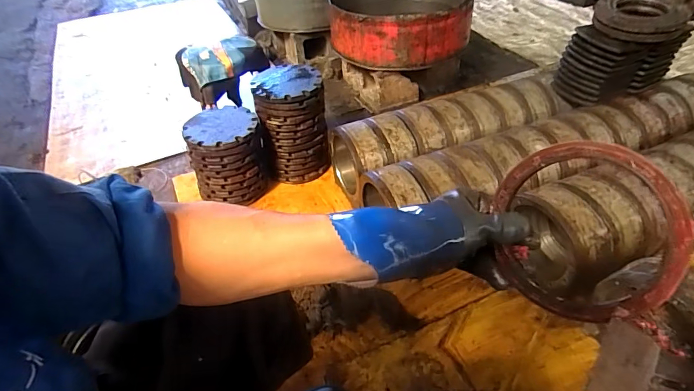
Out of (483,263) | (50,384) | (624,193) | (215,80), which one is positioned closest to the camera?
(50,384)

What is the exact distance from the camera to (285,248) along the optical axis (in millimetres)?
392

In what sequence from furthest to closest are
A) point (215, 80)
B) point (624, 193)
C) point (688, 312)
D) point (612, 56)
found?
point (215, 80) → point (612, 56) → point (624, 193) → point (688, 312)

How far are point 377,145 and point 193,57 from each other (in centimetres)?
73.8

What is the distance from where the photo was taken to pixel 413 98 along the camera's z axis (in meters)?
1.691

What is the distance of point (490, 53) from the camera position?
6.570 feet

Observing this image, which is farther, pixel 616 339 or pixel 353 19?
pixel 353 19

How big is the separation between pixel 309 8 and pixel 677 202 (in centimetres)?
172.8

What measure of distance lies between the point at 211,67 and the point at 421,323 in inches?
41.41

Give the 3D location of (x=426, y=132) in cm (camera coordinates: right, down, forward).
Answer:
(22.4, -17.7, 114.9)

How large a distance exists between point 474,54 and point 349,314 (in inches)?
60.64

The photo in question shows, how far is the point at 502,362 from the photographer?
2.866 feet

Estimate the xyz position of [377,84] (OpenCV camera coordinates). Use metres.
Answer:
(0.121, -0.434, 1.600)

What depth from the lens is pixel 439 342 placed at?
92.1 centimetres

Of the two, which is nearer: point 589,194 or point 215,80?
point 589,194

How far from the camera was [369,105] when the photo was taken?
171.4 cm

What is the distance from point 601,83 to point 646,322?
1.026m

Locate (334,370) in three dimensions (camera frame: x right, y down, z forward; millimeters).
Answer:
(-27, 377, 881)

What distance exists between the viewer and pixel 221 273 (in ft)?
1.271

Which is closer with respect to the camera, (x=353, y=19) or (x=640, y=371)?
(x=640, y=371)

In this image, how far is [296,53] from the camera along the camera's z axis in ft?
6.467

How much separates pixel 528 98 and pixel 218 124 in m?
0.951

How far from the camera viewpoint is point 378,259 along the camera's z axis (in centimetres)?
35.0
